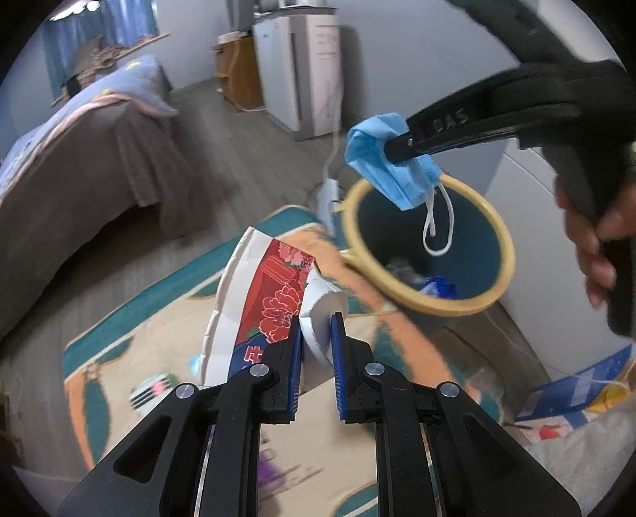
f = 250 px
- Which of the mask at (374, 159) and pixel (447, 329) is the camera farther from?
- Pixel (447, 329), I'd say.
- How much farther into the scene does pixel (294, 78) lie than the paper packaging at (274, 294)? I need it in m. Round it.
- My estimate is 0.61 metres.
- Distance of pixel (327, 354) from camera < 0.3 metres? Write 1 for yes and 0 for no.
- 1
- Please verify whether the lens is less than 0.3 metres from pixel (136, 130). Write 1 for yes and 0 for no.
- 0
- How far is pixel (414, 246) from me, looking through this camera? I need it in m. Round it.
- Maybe 0.50 metres.
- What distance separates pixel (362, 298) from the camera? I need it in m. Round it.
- Roughly 0.28 metres.
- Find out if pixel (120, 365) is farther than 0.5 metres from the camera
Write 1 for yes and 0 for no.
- 0
